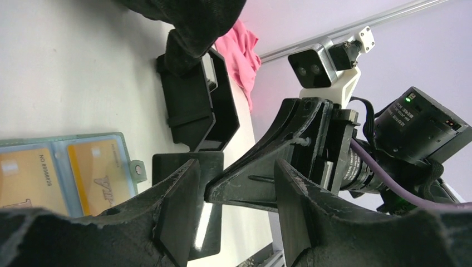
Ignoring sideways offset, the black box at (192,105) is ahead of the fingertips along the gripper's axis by 18 centimetres.
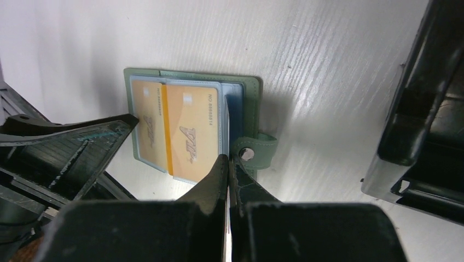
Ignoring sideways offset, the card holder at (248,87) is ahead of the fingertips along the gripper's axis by 6 centimetres.
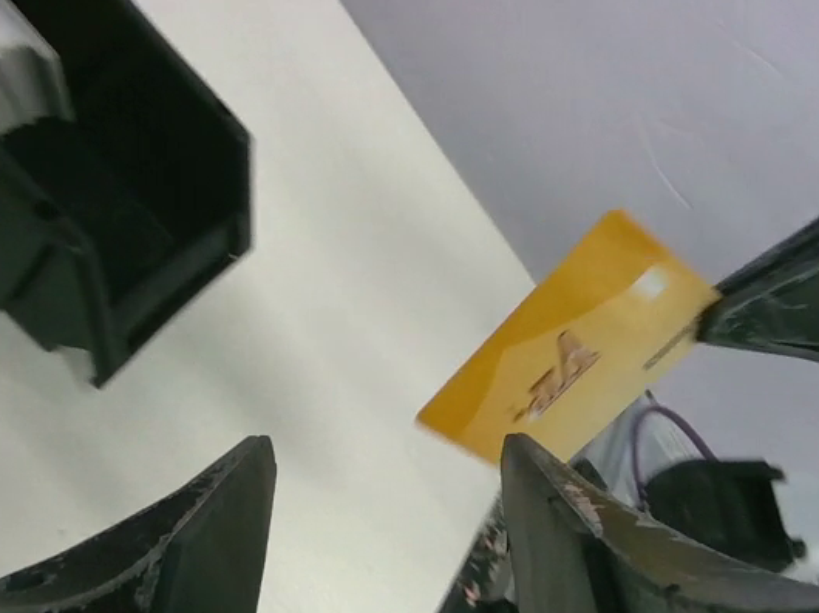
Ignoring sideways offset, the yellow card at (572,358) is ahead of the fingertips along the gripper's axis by 4 centimetres.
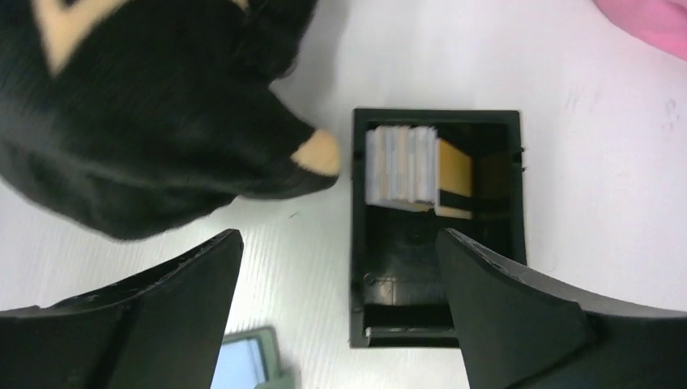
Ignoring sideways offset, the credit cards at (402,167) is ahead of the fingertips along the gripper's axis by 9 centimetres.
